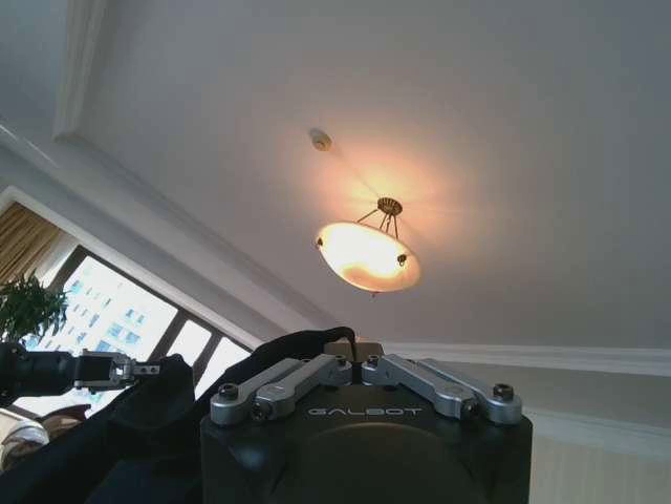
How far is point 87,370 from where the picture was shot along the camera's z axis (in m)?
0.427

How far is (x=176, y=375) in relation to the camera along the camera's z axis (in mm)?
474

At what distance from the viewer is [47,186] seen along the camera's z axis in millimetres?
2988
